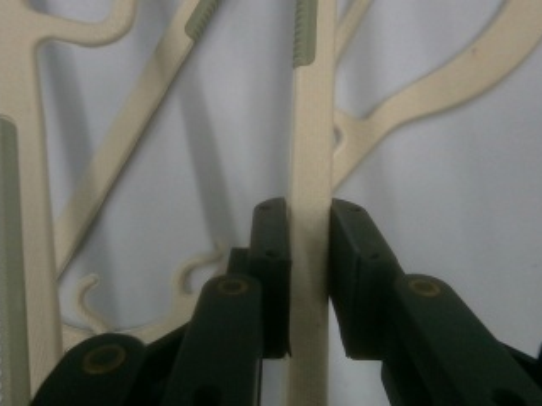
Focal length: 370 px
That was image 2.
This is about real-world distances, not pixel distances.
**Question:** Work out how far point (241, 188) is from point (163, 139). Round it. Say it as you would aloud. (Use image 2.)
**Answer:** Four centimetres

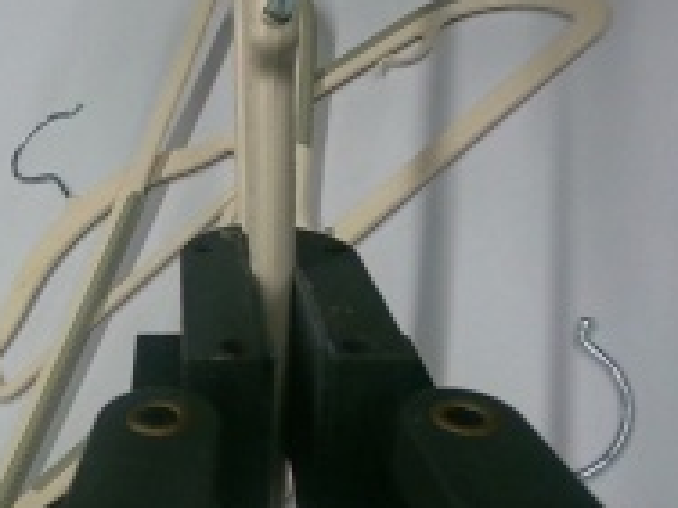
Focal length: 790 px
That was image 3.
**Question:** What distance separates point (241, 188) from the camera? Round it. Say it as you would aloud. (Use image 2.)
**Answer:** Fifteen centimetres

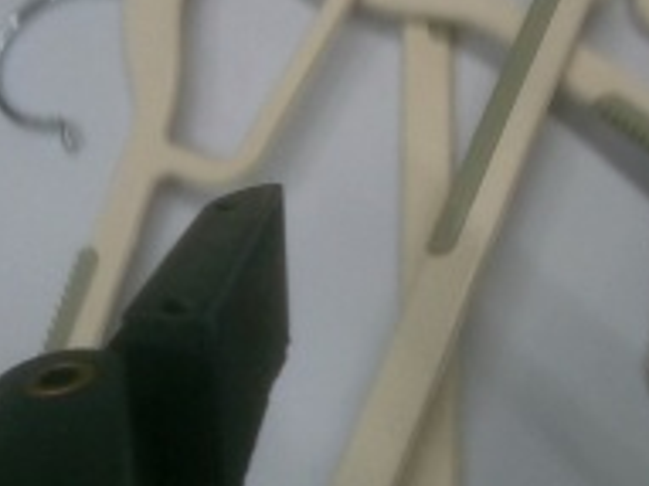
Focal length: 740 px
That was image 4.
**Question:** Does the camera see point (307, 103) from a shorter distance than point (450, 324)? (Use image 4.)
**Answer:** No

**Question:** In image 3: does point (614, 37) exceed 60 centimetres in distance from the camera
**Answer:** No

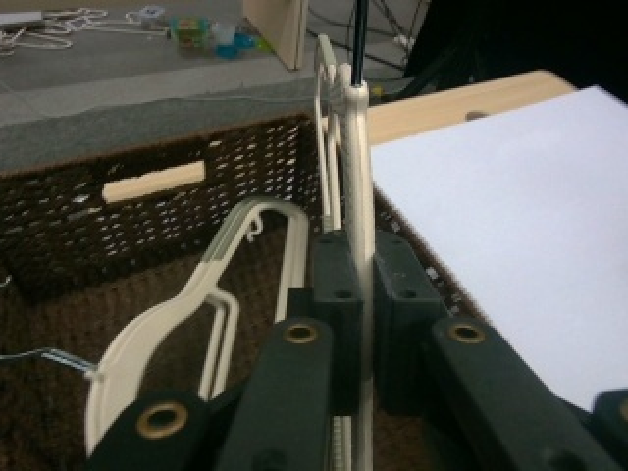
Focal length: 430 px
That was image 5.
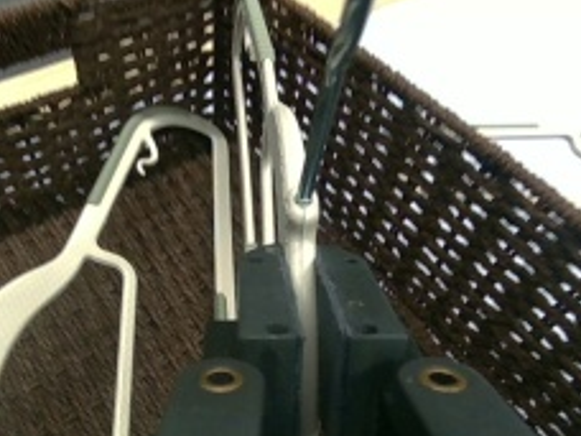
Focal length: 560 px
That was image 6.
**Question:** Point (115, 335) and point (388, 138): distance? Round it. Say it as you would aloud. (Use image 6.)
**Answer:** Seventeen centimetres

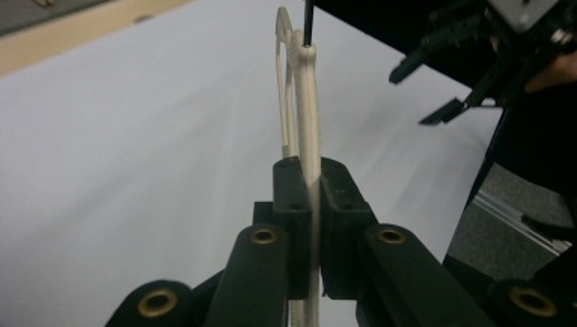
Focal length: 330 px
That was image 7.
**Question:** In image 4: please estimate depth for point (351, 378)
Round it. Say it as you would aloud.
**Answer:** Sixteen centimetres

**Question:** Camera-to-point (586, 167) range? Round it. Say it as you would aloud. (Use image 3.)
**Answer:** Twenty-eight centimetres

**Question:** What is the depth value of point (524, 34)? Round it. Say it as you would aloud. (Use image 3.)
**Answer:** Thirty-three centimetres

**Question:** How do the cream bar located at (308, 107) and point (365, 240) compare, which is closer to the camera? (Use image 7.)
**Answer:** Point (365, 240)

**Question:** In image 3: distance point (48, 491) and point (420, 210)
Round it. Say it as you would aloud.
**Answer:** Seventeen centimetres

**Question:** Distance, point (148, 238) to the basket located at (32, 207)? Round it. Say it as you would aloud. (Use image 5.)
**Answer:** Nine centimetres

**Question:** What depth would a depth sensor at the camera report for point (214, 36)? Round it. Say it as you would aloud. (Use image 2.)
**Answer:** Fifteen centimetres

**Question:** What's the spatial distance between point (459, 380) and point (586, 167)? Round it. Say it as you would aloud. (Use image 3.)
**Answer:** Nine centimetres

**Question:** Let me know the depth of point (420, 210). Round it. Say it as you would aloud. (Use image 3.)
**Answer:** Thirty centimetres

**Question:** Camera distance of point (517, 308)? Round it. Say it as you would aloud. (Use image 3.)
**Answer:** Twenty-six centimetres

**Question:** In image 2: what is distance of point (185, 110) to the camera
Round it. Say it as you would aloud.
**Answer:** Fifteen centimetres

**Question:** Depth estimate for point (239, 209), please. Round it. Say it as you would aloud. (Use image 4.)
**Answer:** Ten centimetres

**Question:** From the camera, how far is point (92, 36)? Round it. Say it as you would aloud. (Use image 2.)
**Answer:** Fourteen centimetres

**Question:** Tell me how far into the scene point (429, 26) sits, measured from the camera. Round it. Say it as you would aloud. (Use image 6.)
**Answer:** Fifty-one centimetres

